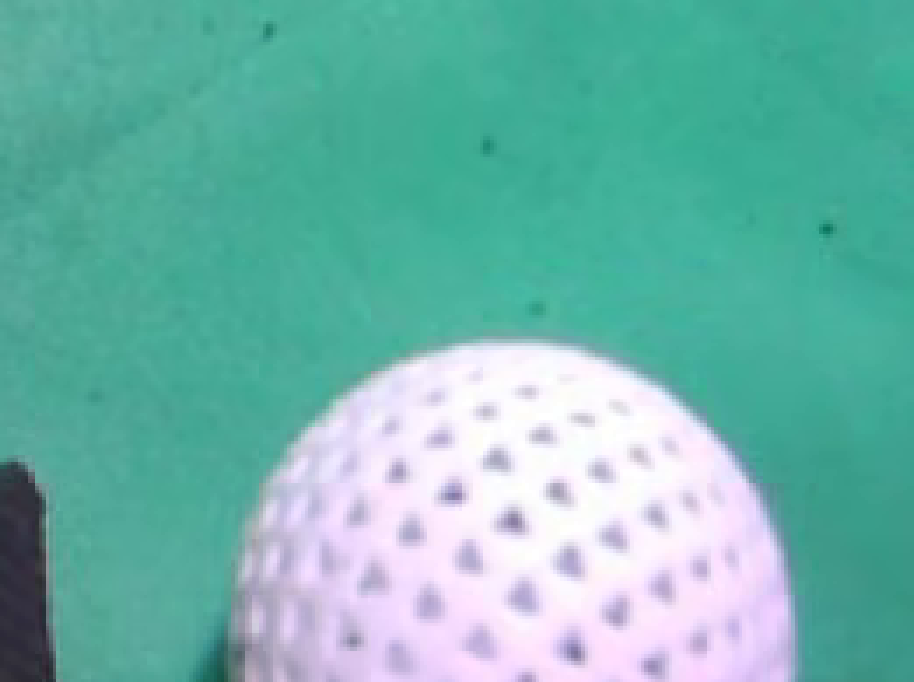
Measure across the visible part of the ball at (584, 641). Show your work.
True size ≈ 3.7 cm
Edges: (229, 641), (793, 641)
Size in pixels = 793 − 229 = 564 px
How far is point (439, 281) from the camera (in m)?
0.147
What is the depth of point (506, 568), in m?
0.103
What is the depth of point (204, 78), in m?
0.146
